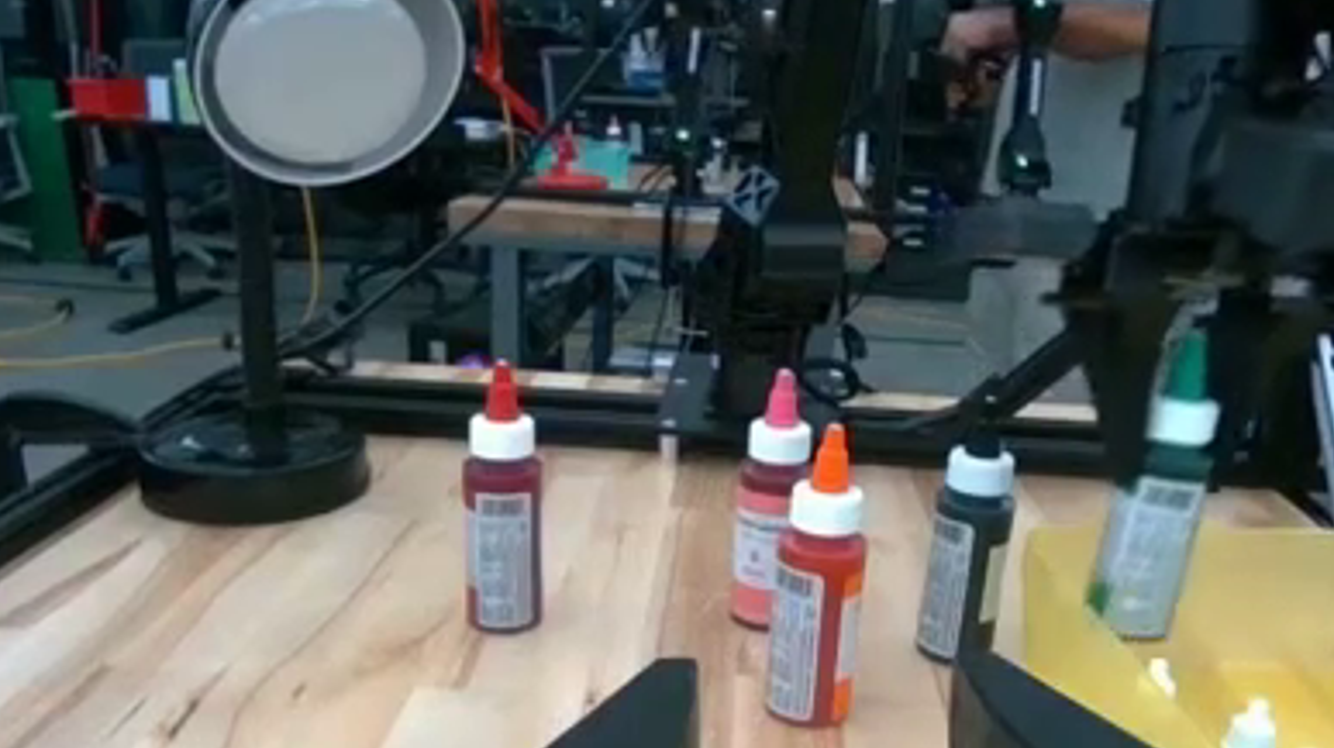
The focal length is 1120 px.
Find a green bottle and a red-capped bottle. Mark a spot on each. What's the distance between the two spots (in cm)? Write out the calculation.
Green bottle: pixel (1156, 508), depth ≈ 42.7 cm
Red-capped bottle: pixel (504, 467), depth ≈ 48.0 cm
Gap in the image plane ≈ 26.1 cm
Depth gap = 48.0 − 42.7 = 5.3 cm
Total distance = √(gap in the image plane² + depth gap²) = √(26.1² + 5.3²) = 26.6 cm
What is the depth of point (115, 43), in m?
3.82
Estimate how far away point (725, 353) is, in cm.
74.3
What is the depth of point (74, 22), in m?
3.65
